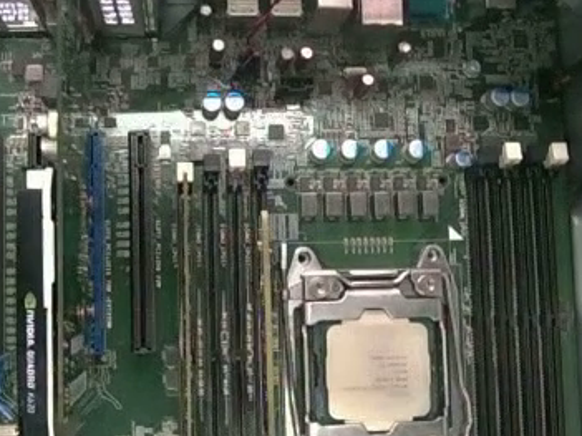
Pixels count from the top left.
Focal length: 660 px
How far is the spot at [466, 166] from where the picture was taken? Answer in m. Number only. 0.291
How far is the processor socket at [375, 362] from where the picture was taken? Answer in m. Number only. 0.271
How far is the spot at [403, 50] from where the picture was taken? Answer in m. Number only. 0.283
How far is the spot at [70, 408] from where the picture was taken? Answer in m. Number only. 0.200
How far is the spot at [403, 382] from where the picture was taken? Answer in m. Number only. 0.272
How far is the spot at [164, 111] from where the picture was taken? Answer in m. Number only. 0.276
